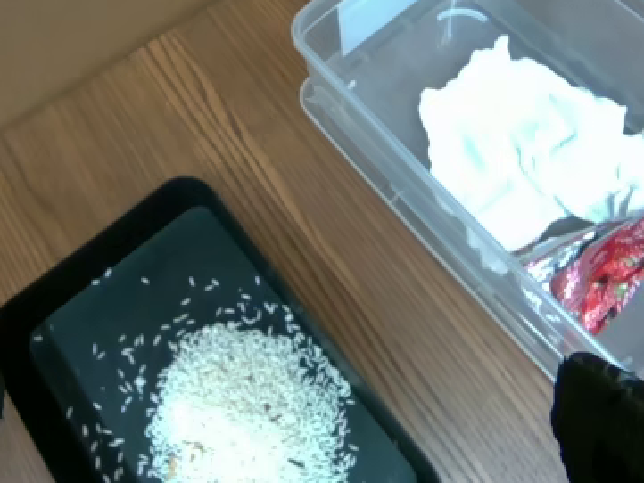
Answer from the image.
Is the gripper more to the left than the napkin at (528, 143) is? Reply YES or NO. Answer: YES
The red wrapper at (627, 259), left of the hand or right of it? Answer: right
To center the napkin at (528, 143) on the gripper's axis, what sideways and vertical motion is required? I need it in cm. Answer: right 17.8, then down 9.3
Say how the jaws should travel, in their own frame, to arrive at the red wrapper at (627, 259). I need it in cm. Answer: right 21.9, then down 13.8, then forward 23.2
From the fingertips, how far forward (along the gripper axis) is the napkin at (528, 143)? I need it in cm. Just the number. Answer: 31.2
